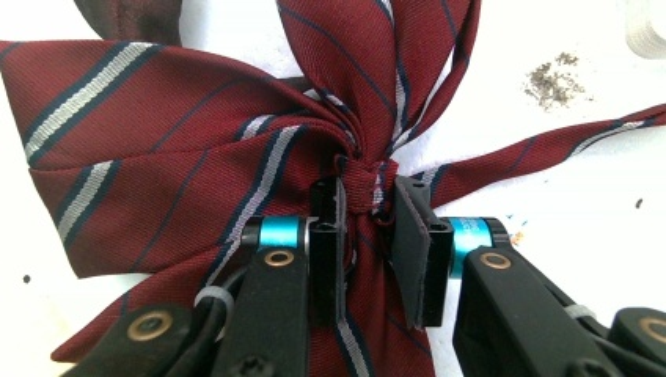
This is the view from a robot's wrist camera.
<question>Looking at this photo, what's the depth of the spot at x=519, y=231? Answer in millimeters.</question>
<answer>108</answer>
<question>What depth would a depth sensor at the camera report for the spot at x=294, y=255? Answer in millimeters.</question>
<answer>70</answer>
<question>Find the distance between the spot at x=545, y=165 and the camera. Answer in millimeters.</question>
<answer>110</answer>
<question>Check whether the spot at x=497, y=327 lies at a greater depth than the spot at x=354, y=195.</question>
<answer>no</answer>
